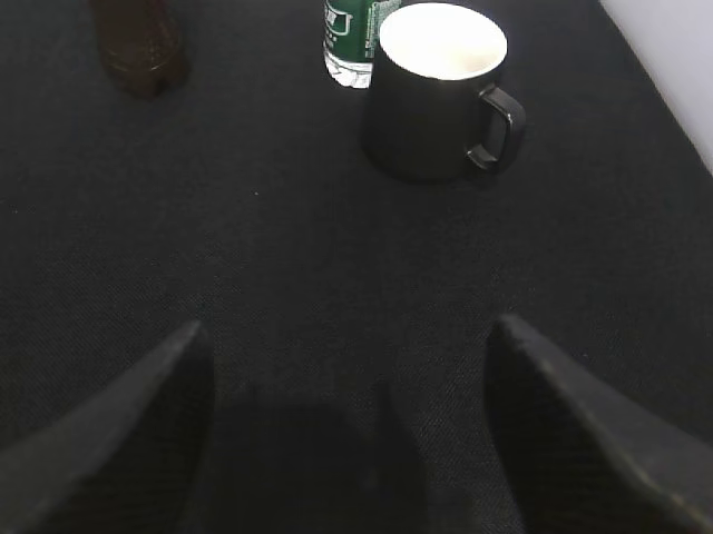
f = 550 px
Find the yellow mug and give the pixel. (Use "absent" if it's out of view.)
absent
